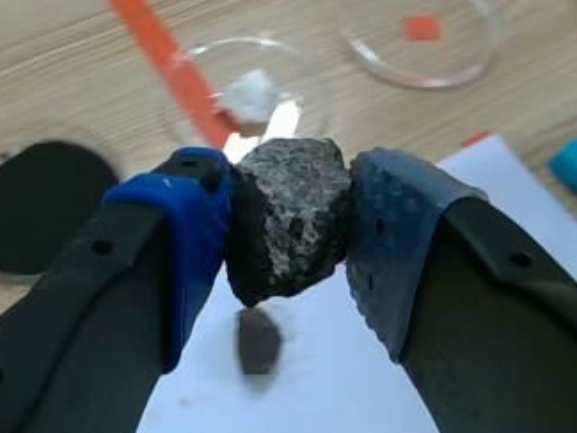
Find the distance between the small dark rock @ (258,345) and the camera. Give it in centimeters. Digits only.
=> 28.4
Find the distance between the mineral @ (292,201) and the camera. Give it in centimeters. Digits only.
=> 13.8
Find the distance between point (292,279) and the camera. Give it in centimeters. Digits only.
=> 14.0
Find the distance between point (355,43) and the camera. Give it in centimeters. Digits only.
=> 40.1
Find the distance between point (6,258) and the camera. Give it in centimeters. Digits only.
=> 30.5
